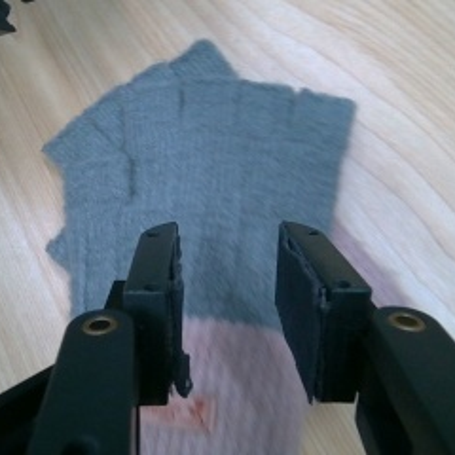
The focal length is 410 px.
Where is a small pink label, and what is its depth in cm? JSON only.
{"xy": [188, 412], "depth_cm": 15.4}
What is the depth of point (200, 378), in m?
0.156
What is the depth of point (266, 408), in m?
0.152
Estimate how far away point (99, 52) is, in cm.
20.6
